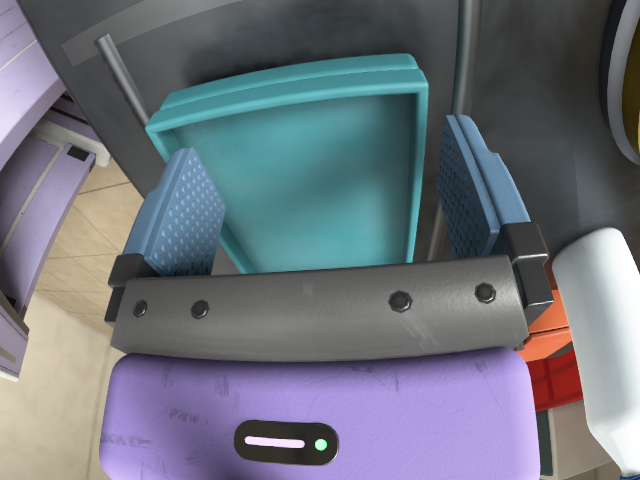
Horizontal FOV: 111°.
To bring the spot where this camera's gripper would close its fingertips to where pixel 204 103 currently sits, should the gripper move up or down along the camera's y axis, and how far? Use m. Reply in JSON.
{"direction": "up", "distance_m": 0.027}

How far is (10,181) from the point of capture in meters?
0.688

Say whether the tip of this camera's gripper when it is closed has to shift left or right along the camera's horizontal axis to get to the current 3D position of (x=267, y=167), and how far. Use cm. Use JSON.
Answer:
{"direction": "left", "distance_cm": 2.7}

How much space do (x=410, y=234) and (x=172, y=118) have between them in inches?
5.47

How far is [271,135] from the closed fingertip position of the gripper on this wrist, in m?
0.035

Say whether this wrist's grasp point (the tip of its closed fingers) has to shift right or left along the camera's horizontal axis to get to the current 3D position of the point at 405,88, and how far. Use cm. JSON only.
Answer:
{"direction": "right", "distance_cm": 3.1}

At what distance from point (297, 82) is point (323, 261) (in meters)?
0.143

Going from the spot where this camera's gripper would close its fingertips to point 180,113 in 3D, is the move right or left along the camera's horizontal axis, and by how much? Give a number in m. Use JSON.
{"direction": "left", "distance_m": 0.059}

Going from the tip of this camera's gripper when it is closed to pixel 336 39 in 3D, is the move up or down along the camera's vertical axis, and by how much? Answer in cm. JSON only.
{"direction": "up", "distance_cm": 6.2}

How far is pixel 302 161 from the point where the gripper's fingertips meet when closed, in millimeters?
35

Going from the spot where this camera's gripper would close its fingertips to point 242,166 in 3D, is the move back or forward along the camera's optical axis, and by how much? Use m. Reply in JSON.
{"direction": "forward", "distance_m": 0.036}

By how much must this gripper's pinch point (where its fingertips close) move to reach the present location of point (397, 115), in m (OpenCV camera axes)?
(0.034, -0.025, 0.008)

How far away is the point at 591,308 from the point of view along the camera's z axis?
0.711ft

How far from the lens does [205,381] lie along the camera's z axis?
0.193 feet

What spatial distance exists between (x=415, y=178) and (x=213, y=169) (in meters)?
0.103

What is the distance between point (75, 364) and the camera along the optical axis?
2.970 meters

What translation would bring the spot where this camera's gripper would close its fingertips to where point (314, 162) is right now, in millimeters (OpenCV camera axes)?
(-3, -8, 33)

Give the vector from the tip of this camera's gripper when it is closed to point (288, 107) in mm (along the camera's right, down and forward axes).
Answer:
(-14, -27, 6)

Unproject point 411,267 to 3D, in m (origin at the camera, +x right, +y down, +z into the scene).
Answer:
(0.019, 0.006, 0.067)

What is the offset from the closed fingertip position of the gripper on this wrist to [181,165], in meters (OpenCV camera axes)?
(-0.052, 0.003, -0.015)
